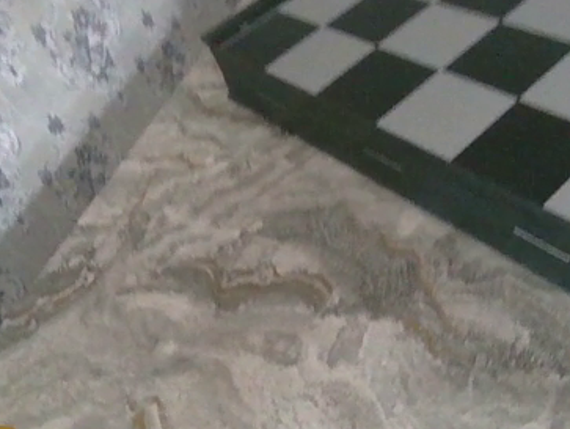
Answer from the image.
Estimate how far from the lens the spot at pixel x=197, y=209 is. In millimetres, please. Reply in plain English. From where the picture was taken, the spot at pixel x=197, y=209 is about 313 millimeters away.
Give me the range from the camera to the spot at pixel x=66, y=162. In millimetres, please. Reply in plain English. Measured from the camera, the spot at pixel x=66, y=162 is 407 millimeters away.
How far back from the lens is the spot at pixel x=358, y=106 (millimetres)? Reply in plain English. The distance from the camera to the spot at pixel x=358, y=106 is 262 millimeters.
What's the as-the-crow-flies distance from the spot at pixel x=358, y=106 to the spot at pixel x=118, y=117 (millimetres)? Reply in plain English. The Euclidean distance from the spot at pixel x=358, y=106 to the spot at pixel x=118, y=117 measures 237 millimeters.
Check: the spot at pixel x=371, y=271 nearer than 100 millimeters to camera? no
